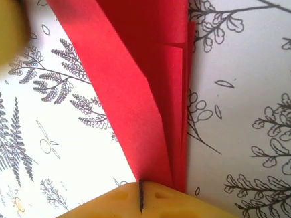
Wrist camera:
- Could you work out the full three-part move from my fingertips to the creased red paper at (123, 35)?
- 0.5 centimeters left, 5.6 centimeters up, 0.5 centimeters forward
